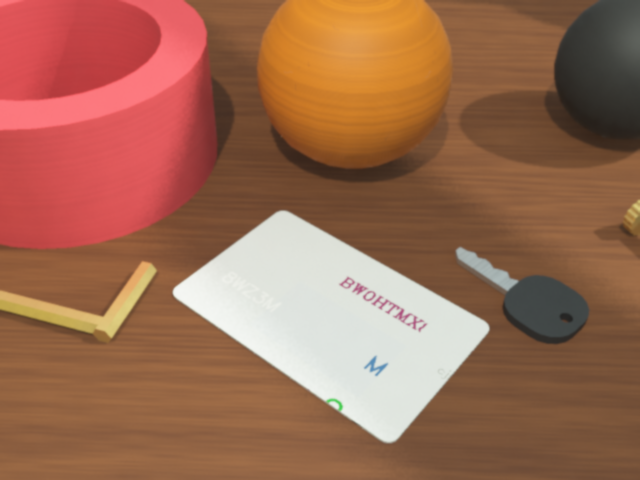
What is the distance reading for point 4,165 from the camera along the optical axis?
8.79 inches

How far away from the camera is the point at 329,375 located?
0.209m

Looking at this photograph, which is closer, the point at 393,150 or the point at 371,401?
the point at 371,401

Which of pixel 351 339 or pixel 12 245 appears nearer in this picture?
pixel 351 339

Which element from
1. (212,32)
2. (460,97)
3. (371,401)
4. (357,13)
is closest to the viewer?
(371,401)

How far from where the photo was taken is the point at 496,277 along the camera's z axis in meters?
0.236

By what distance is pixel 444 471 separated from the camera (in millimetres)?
188

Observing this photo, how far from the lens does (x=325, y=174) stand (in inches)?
11.00

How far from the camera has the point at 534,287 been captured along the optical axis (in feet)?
0.762

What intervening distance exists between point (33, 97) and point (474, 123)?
0.603ft

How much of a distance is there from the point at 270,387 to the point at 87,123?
0.314 ft

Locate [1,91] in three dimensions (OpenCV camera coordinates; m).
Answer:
(-0.126, -0.059, 0.290)

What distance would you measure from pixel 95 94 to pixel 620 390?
180mm

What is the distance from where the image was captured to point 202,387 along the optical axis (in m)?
0.206

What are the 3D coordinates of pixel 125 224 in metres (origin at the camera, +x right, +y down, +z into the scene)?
(-0.066, -0.005, 0.250)

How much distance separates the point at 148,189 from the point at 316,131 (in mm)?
60

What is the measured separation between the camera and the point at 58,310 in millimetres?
219
